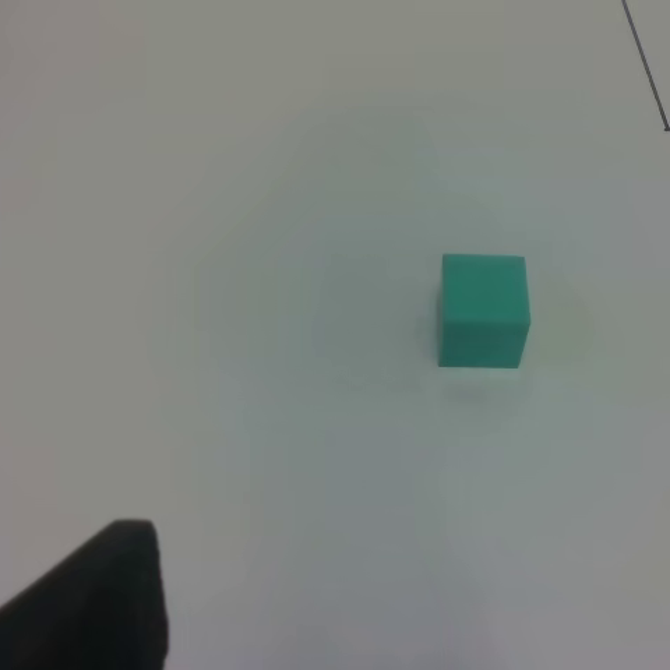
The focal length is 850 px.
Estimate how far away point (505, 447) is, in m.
0.381
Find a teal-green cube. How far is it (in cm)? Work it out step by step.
Location: (485, 310)
Opposite edges: (483, 366), (486, 255)
Span in pixels = √((486 − 483)² + (366 − 255)²) = 111 px
Real span ≈ 5.2 cm
Distance = focal length × real span / span in pixels = 850 × 5.2 / 111 = 39.8 cm
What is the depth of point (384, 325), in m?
0.418
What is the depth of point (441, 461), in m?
0.376
